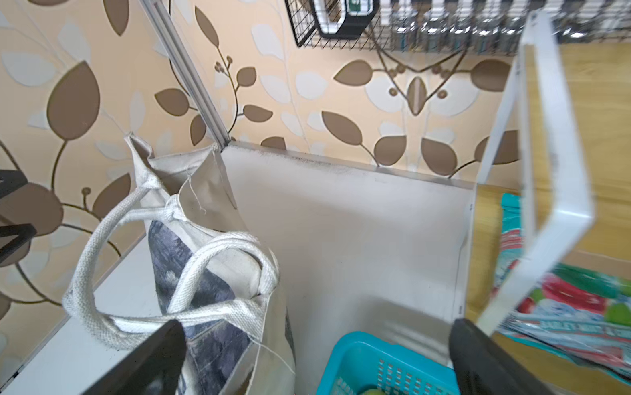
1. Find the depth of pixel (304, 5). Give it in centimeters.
31.6 cm
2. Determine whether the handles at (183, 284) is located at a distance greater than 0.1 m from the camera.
yes
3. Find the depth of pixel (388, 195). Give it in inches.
23.2 in
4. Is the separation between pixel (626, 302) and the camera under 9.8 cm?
no
